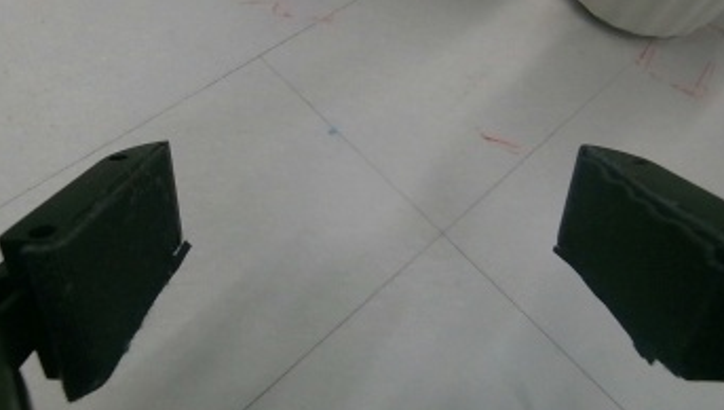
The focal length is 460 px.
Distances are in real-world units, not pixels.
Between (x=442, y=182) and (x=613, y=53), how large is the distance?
9.7 cm

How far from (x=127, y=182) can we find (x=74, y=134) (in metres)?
0.090

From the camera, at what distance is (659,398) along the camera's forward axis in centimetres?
12.7

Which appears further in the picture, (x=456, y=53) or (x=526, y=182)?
(x=456, y=53)

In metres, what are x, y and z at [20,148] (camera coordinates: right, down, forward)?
(-0.109, -0.018, 0.140)

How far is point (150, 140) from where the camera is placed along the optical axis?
146 mm

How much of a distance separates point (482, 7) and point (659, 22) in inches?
2.58

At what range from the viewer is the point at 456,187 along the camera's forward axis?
0.151 m

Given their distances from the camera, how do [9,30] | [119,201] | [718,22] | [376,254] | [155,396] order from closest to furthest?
1. [119,201]
2. [155,396]
3. [376,254]
4. [9,30]
5. [718,22]

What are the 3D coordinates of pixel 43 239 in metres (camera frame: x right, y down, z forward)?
(-0.043, 0.005, 0.059)

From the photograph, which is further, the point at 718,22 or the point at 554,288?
the point at 718,22

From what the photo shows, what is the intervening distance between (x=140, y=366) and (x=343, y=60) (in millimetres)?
122

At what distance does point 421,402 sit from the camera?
11.9cm

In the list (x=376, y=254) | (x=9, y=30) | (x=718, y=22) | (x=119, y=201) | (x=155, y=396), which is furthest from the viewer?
(x=718, y=22)

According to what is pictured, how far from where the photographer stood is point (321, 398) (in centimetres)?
11.7

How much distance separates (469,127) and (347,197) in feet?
0.171

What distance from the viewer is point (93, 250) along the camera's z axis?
0.066 m

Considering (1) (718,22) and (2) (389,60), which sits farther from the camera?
(1) (718,22)

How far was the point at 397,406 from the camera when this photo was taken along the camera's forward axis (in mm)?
118

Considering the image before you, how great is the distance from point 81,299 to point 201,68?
0.118 metres

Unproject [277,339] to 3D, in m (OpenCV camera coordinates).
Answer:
(-0.023, 0.036, 0.123)

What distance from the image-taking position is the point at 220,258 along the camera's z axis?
5.16 inches

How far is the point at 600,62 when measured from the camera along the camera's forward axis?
0.604 ft
